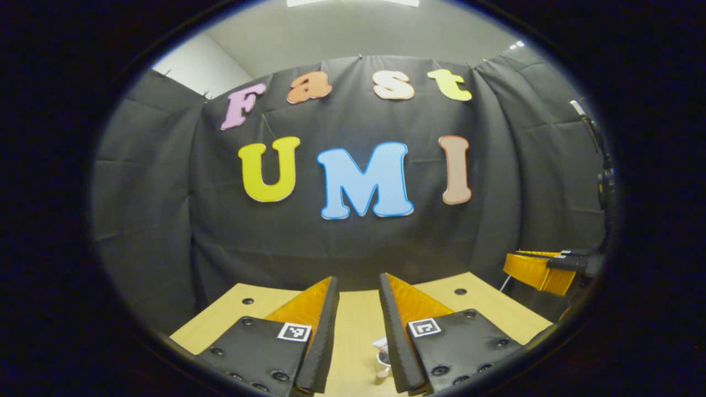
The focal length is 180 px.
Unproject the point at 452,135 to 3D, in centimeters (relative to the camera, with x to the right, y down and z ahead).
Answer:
(38.4, -28.3, 55.8)

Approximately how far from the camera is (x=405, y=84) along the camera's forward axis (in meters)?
0.575

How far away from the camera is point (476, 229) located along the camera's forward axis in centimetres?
59.5

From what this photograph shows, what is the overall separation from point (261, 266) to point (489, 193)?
1052 mm

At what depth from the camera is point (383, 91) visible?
0.596 meters

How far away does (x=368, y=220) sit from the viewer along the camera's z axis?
643mm

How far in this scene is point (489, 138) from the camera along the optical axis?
49.3 centimetres

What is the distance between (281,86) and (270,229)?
0.835 meters

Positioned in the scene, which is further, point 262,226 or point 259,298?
point 262,226

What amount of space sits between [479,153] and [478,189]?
0.170m

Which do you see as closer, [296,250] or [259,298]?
[259,298]

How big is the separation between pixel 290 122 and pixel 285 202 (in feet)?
1.350

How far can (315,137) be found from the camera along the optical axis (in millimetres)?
670

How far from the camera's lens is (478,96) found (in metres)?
0.457

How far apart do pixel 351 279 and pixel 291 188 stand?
495 millimetres

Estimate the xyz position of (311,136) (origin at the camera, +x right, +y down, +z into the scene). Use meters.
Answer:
(-0.172, -0.303, 0.673)

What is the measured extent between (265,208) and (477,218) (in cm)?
91.9

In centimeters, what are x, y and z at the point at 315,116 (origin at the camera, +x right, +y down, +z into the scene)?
(-16.3, -41.3, 66.4)

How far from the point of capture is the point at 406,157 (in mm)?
604

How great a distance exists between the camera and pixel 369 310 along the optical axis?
0.448 metres
